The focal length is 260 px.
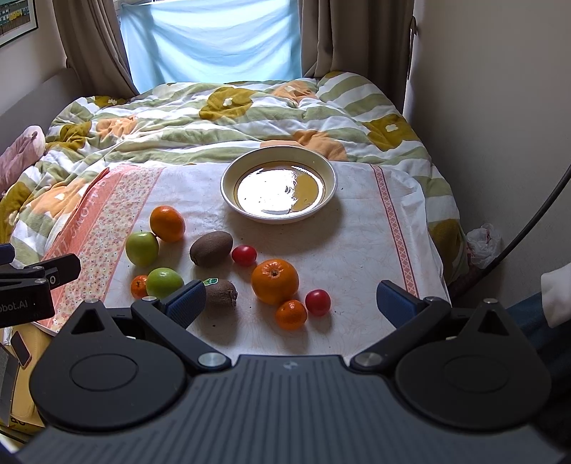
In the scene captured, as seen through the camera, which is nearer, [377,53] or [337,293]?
[337,293]

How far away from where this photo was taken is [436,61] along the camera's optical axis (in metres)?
0.942

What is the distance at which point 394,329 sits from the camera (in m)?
0.302

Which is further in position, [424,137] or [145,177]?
[424,137]

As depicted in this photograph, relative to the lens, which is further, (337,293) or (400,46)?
(400,46)

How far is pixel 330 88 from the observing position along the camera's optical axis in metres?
1.173

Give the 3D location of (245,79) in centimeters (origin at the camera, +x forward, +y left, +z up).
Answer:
(150.5, 27.2, 88.8)

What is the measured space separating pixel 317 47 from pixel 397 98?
565 millimetres

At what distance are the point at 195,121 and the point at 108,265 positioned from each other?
851 mm

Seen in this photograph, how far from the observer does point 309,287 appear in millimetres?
351

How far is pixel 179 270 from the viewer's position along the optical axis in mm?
370

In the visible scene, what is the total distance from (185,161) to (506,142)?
1103mm

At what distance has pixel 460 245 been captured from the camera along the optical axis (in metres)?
0.639

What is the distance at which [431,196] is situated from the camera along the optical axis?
2.227 ft

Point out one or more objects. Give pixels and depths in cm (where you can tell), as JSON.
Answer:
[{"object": "cable", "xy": [528, 228]}, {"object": "white cloth", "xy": [357, 250], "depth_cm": 39.0}, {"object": "cream bowl", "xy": [278, 157], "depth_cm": 52.5}]

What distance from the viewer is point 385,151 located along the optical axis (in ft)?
2.816

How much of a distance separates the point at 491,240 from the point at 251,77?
1546 millimetres

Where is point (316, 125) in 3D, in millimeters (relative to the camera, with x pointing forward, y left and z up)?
(951, -103, 350)
